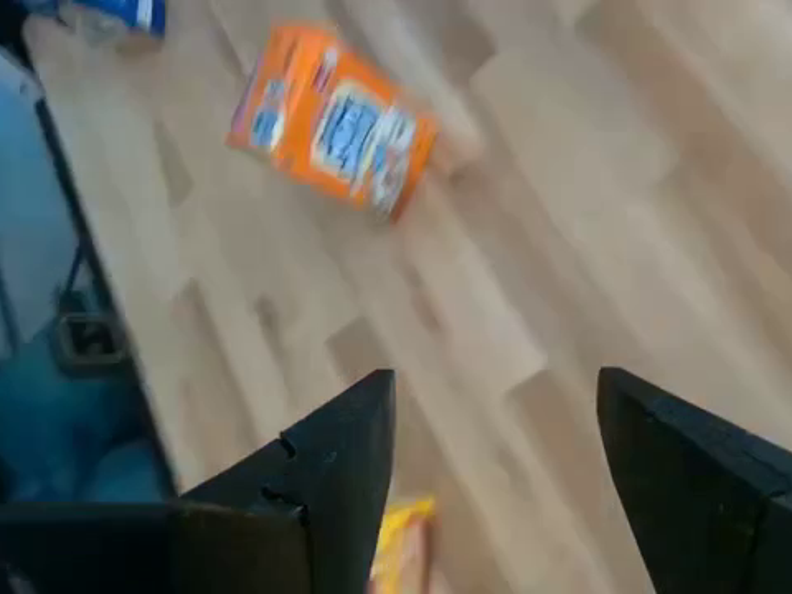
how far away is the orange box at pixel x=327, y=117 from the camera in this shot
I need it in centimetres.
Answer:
roughly 28.9 centimetres
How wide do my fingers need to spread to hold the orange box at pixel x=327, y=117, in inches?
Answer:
roughly 2.8 inches
